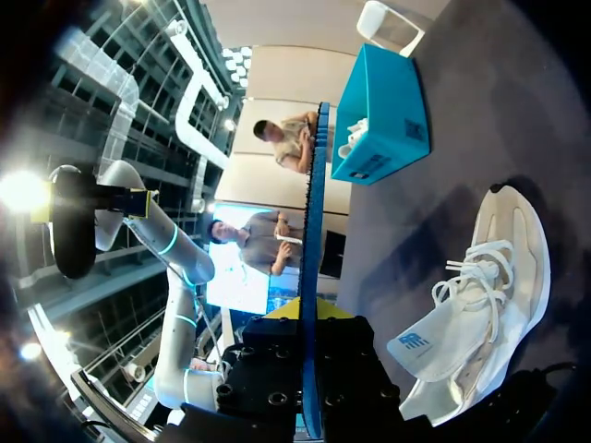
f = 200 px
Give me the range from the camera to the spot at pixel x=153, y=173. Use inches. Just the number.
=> 139.2
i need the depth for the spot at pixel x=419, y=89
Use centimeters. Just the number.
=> 31.1
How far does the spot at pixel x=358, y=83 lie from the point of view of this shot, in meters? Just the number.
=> 0.472
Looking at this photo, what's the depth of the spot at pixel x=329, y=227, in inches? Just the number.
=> 76.7
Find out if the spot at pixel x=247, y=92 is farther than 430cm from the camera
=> no
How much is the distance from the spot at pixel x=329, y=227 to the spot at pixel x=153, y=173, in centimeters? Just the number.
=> 452.0
